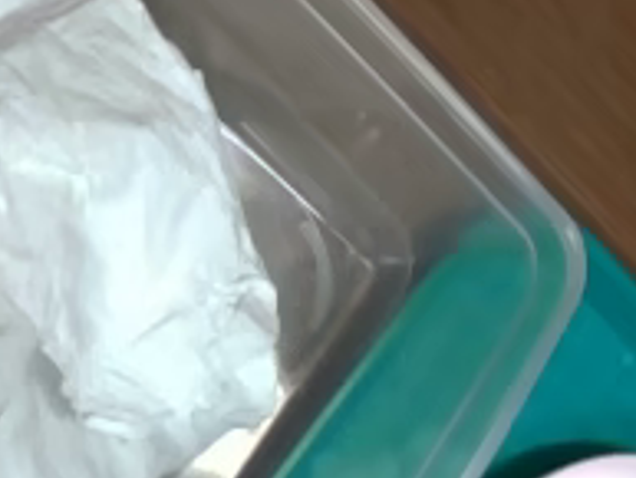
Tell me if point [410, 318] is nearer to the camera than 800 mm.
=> Yes.
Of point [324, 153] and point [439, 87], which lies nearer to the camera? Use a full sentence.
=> Comparing point [324, 153] with point [439, 87], the nearer to the camera is point [439, 87].
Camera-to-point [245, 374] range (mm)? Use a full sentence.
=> Point [245, 374] has a depth from the camera of 345 mm.
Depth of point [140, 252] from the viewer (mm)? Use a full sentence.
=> Measured from the camera, point [140, 252] is 320 mm away.
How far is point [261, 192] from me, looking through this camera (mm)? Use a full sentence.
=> The estimated depth of point [261, 192] from the camera is 382 mm.
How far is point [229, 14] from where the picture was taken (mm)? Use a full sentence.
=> The camera sees point [229, 14] at a depth of 350 mm.
